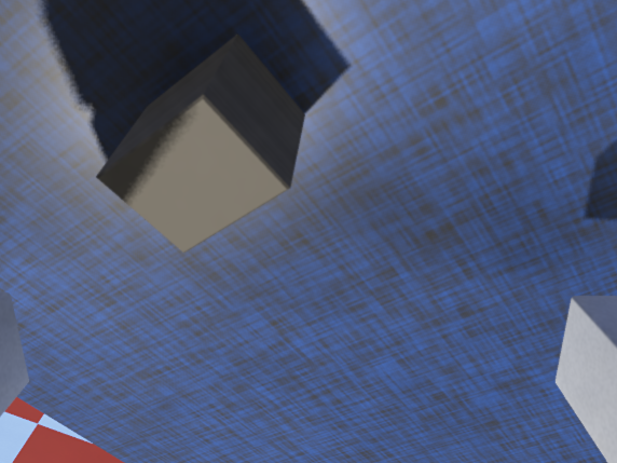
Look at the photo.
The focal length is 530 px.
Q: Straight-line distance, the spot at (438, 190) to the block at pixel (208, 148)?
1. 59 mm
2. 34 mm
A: 1.
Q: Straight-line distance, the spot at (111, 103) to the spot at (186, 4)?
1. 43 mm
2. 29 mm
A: 2.
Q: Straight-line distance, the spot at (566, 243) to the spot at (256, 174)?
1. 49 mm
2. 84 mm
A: 2.
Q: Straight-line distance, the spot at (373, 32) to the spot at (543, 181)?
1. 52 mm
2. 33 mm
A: 1.
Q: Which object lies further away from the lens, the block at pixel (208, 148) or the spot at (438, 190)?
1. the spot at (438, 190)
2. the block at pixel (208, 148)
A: 1.
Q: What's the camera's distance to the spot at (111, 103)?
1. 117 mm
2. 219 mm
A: 1.
